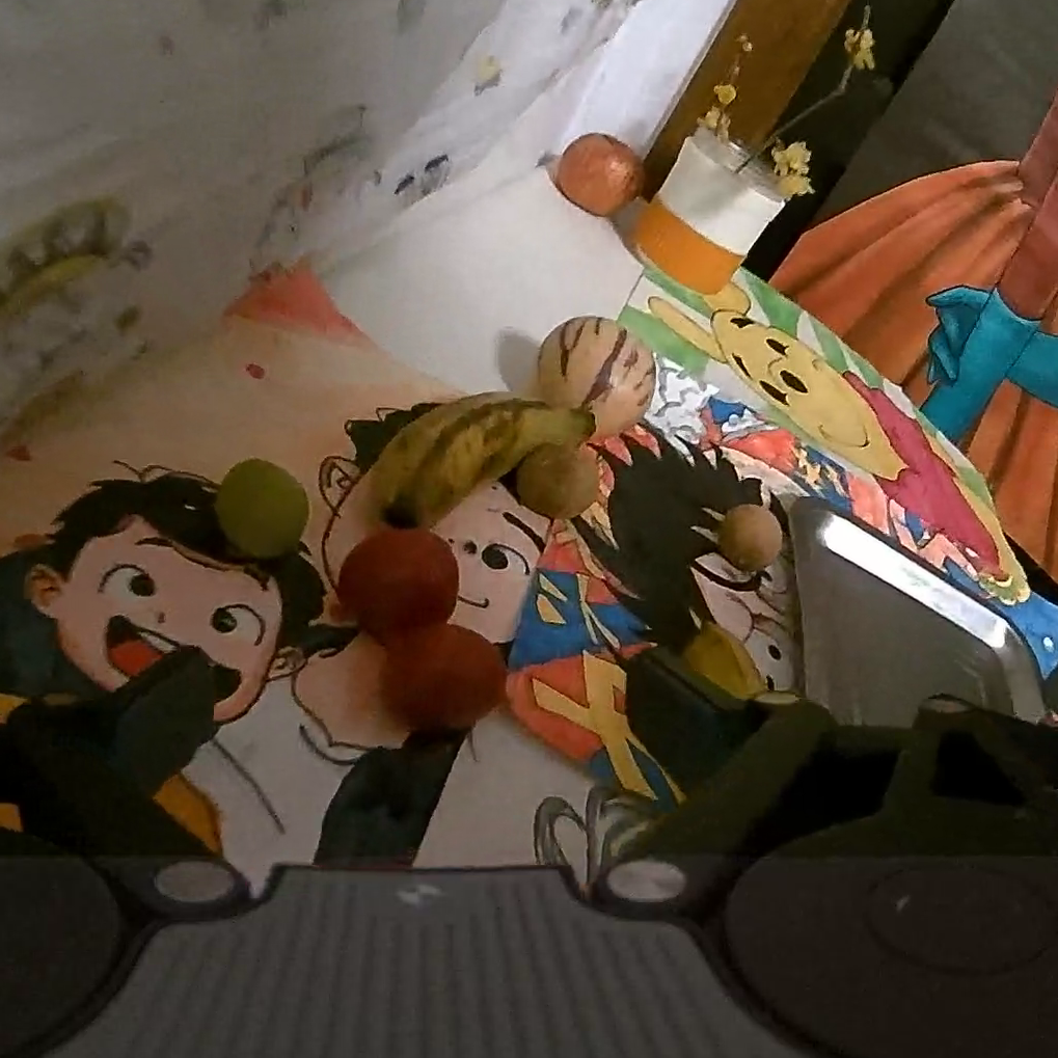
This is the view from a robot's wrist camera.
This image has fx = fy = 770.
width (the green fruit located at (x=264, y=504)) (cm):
3
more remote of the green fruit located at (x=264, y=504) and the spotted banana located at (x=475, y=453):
spotted banana
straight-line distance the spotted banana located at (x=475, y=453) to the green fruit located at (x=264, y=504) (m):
0.07
